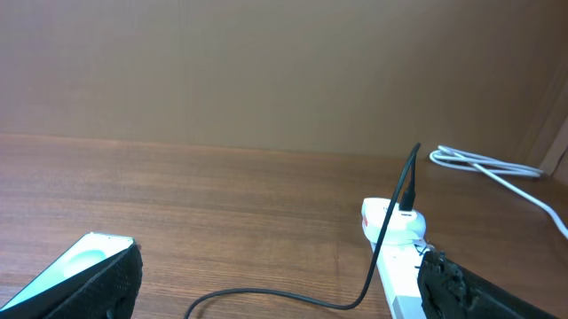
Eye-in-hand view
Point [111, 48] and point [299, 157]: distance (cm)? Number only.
43.6
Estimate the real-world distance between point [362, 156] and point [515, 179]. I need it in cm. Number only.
29.8
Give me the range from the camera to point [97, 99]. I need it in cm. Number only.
61.3
